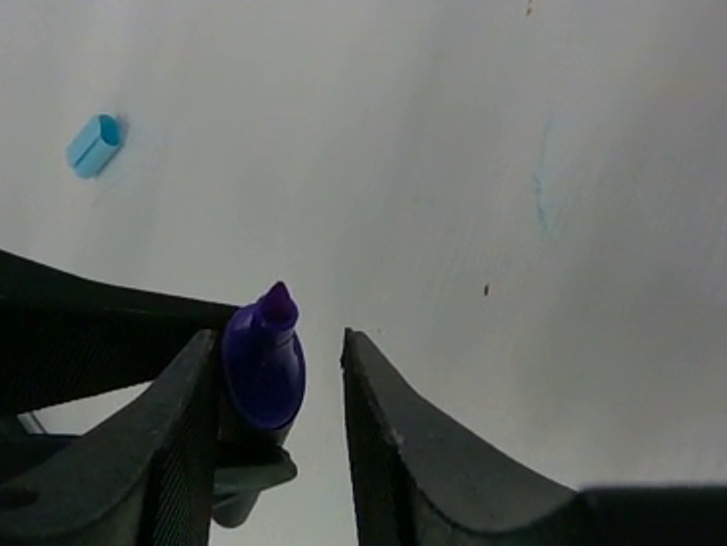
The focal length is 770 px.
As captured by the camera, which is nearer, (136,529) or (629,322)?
(136,529)

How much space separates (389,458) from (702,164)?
6.41 inches

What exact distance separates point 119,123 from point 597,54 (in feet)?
0.97

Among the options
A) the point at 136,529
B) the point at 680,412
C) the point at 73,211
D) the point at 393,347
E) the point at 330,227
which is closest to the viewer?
the point at 136,529

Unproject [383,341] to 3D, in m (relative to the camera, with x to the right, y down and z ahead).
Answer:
(0.007, 0.025, 0.289)

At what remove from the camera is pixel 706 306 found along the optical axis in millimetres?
213

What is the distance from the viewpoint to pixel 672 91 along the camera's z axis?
0.728 ft

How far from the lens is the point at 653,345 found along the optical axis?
22.2 centimetres

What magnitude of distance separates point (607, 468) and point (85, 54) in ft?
1.33

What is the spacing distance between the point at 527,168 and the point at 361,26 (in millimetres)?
101

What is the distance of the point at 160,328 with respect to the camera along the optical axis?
0.16 meters

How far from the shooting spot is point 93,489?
76mm

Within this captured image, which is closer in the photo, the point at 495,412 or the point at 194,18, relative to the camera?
the point at 495,412

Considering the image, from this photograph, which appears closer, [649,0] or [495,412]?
[649,0]

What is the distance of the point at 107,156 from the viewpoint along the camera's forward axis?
441mm

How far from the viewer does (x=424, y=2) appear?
0.29m

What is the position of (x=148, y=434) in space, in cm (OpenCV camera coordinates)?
(-2.7, 2.0, 9.4)

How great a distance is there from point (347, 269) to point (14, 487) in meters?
0.23

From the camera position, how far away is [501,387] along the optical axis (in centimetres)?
25.4

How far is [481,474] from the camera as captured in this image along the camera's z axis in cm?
8.4

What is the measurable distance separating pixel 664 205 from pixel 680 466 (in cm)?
7.0

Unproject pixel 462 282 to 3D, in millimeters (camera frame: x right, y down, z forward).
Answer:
(33, 3, 267)

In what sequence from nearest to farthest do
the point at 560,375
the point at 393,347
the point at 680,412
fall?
the point at 680,412 < the point at 560,375 < the point at 393,347
